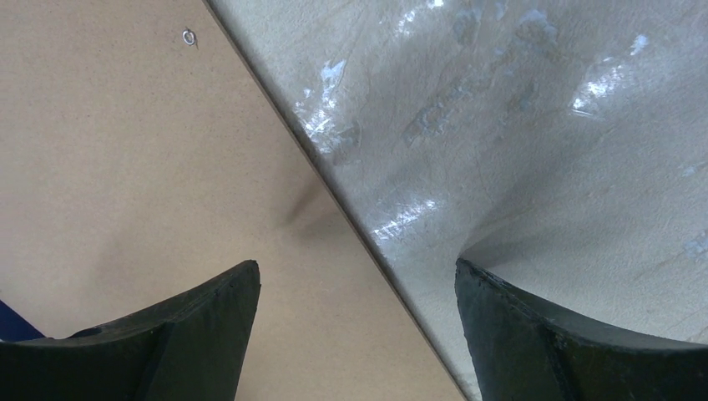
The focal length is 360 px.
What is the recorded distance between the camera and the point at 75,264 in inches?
8.90

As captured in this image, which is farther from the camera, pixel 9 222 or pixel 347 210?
pixel 9 222

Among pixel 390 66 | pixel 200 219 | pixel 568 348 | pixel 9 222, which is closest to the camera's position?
pixel 568 348

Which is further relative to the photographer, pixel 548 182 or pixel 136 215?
pixel 136 215

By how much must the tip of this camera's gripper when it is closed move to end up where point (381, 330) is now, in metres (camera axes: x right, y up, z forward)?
(0.012, -0.037, 0.035)

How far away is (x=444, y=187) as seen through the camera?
0.133 m

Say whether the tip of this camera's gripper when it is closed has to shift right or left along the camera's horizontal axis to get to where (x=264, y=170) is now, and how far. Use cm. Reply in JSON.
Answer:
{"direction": "left", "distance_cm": 3.8}

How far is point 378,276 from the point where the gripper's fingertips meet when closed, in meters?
0.020

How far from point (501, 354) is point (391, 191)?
67 millimetres

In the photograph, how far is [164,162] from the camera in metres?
0.162

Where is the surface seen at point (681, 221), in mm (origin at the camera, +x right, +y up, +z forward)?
(106, -5, 118)

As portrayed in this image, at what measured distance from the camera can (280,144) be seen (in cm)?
14.1

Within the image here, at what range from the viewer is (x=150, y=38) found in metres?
0.131

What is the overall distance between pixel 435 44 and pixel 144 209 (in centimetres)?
15.9

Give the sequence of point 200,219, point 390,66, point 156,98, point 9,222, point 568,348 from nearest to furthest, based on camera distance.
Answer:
1. point 568,348
2. point 390,66
3. point 156,98
4. point 200,219
5. point 9,222

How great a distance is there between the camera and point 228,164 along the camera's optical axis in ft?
0.502

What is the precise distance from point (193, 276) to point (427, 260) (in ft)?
0.432

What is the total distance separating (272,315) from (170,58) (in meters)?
0.135

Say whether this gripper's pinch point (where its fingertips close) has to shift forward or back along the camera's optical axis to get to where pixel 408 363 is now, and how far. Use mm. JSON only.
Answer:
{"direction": "forward", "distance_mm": 43}

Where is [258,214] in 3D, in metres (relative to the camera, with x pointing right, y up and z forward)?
(-0.046, -0.004, 0.163)

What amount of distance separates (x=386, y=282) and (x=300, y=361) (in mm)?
93

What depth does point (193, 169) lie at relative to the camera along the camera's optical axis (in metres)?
0.159

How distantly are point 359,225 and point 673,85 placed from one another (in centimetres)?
11.1

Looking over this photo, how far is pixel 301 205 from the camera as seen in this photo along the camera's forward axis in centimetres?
15.4

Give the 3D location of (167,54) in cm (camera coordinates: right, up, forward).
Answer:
(-7.2, 5.6, 13.3)

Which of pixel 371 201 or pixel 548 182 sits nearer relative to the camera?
pixel 548 182

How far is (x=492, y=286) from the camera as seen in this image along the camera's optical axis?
108 mm
